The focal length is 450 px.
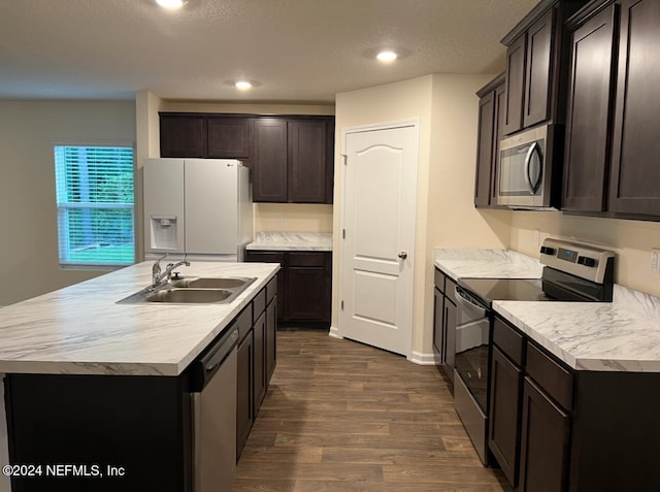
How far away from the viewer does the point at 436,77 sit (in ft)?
12.1

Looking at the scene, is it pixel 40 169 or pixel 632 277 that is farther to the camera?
pixel 40 169

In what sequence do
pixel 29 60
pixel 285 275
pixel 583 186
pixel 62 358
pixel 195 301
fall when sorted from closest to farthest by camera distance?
pixel 62 358 < pixel 583 186 < pixel 195 301 < pixel 29 60 < pixel 285 275

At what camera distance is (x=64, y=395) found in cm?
137

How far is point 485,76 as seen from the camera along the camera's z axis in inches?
145

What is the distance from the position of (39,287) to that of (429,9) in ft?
17.3

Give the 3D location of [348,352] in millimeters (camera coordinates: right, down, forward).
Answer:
(167, 982, 4148)

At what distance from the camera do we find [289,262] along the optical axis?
4.73m

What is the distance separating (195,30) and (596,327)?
277cm

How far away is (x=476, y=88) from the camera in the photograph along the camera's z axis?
146 inches

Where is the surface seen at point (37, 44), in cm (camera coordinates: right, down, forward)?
(-209, -143, 320)

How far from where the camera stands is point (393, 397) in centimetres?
319

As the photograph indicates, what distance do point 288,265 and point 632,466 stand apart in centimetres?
359

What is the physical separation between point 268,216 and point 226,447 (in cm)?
354

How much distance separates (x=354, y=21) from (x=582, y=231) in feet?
6.01

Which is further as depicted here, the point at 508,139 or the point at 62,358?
the point at 508,139

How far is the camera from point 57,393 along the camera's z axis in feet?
4.49

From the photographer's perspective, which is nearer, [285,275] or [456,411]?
[456,411]

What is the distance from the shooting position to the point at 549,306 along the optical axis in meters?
2.07

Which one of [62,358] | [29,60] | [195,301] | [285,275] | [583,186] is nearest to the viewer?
[62,358]

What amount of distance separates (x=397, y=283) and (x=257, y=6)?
8.13 feet

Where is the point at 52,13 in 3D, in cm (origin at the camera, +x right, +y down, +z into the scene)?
(-164, -137, 266)

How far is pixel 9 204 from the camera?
524 centimetres
